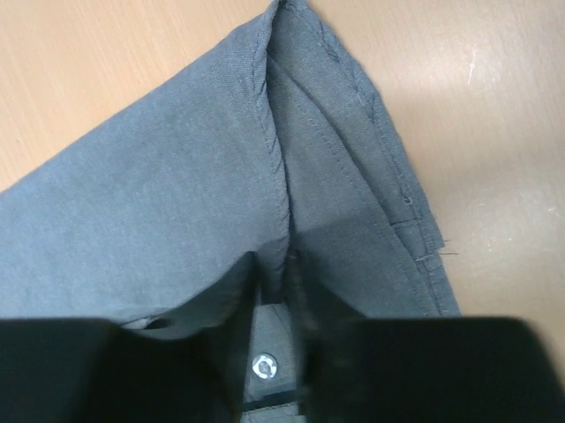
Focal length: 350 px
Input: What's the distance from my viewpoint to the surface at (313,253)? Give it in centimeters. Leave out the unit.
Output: 14.3
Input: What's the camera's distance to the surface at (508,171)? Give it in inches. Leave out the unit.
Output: 4.8
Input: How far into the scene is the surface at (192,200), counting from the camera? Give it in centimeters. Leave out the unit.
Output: 15.4
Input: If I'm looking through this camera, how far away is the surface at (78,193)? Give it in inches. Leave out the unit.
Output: 7.0
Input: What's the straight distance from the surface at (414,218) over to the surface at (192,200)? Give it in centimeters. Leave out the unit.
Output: 9.3
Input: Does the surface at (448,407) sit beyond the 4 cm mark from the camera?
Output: nope
